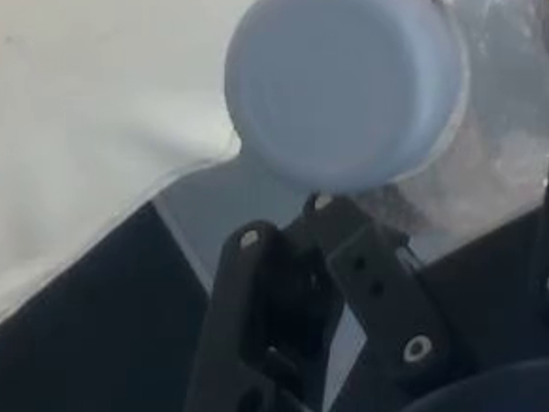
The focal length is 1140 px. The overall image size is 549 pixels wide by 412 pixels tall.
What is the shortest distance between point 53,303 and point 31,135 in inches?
28.37

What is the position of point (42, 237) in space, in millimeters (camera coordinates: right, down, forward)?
(-173, 23, 870)

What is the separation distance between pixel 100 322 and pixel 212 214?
240 millimetres

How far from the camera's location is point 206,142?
0.851 m

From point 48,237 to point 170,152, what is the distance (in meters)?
0.120

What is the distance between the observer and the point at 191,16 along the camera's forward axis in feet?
2.112

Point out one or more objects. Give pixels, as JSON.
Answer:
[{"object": "cap", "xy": [348, 78]}]

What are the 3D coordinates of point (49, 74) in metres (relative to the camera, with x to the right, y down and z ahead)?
(-0.117, -0.069, 0.611)

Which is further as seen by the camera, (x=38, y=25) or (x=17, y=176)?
(x=17, y=176)

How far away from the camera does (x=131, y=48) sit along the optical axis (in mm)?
637

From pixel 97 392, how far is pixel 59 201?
0.576 metres

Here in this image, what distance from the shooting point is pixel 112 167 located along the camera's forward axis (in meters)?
0.813

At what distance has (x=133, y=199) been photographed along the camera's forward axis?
91.7 centimetres

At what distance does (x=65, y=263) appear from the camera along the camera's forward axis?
3.213ft

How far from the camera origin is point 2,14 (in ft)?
1.710

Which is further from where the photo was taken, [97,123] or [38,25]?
[97,123]

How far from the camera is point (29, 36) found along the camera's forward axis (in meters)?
0.555

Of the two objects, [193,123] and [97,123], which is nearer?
[97,123]
